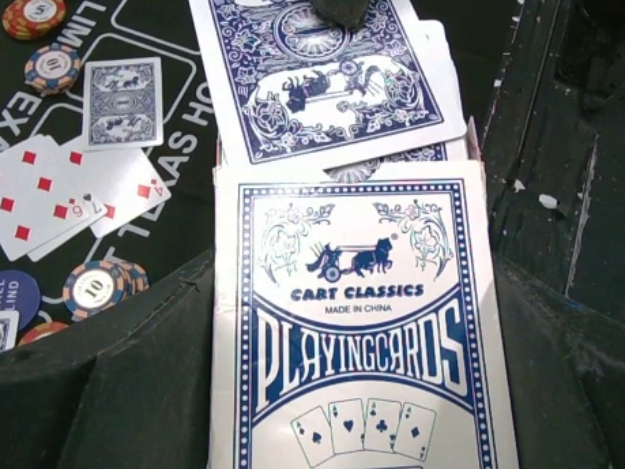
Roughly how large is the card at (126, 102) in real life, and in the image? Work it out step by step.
Physical span ≈ 6.2 cm
Endpoints: (85, 104), (161, 102)
Span in the image = sqrt((161 - 85)^2 + (104 - 102)^2) = 76 px
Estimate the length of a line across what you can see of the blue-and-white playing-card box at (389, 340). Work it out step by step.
Physical span ≈ 6.2 cm
Endpoints: (215, 340), (500, 340)
Span in the image = 500 - 215 = 285 px
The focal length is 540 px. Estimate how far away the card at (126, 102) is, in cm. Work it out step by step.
Distance from the camera = focal length * physical span / span in the image = 540 * 6.2 / 76 = 44.1 cm
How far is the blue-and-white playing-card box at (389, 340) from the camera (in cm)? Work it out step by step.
Distance from the camera = focal length * physical span / span in the image = 540 * 6.2 / 285 = 11.7 cm
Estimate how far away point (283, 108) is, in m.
0.139
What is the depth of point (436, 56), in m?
0.149
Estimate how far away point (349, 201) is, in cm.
12.8
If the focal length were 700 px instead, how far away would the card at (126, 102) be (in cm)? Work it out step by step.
Distance from the camera = focal length * physical span / span in the image = 700 * 6.2 / 76 = 57.1 cm
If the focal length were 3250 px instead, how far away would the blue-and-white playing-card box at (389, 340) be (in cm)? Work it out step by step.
Distance from the camera = focal length * physical span / span in the image = 3250 * 6.2 / 285 = 70.7 cm
